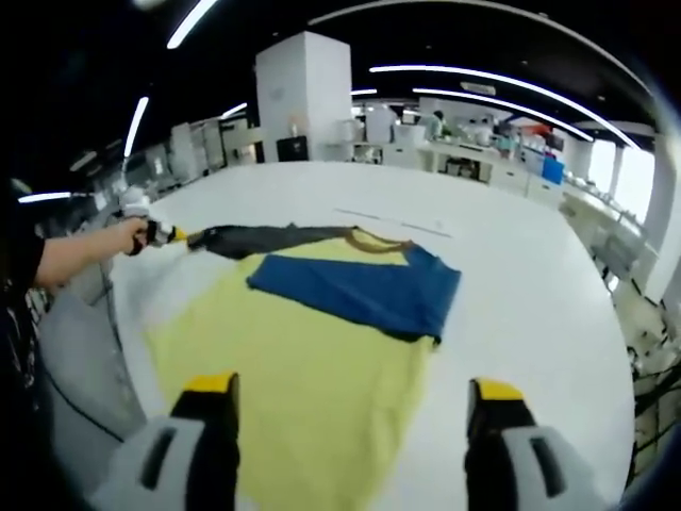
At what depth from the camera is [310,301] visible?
295 mm

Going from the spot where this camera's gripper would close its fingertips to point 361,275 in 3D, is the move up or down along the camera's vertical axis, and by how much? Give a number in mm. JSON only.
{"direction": "up", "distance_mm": 54}

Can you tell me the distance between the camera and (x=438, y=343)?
0.23 meters

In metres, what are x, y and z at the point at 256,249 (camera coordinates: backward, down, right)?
(-0.409, -0.048, -0.181)

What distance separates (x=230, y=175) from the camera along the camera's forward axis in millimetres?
1253

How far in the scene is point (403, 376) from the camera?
20.3 centimetres

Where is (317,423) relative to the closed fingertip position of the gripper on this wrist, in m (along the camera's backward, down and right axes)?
(-0.043, 0.081, -0.041)

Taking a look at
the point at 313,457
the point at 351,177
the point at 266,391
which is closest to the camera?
the point at 313,457

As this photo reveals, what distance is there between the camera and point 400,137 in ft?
6.68

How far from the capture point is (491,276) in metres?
0.32

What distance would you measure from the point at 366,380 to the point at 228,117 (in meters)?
6.13

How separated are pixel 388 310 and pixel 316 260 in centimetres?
15.5

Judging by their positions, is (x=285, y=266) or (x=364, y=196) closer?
(x=285, y=266)

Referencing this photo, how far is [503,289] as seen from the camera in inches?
11.47

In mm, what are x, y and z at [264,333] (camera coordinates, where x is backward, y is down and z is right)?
(-256, 74, -105)

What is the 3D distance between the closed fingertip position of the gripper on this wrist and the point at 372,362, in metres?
0.10

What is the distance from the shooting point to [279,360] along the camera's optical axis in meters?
0.23

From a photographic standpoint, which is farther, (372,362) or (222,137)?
(222,137)

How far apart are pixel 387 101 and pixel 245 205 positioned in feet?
19.05

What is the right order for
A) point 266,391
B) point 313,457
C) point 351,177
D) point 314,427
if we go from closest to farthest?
point 313,457
point 314,427
point 266,391
point 351,177

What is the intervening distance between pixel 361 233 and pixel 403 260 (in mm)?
115

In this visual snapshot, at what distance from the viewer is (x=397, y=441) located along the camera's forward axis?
0.15 metres

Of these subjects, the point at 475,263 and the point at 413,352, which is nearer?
the point at 413,352

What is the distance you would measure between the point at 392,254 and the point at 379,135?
231.7cm

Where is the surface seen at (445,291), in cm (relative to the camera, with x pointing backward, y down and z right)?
(-29.3, 2.4, 13.3)

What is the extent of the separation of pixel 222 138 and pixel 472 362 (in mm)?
6264

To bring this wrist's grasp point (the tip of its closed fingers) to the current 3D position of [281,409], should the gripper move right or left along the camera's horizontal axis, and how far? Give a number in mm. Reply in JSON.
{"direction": "left", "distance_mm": 77}
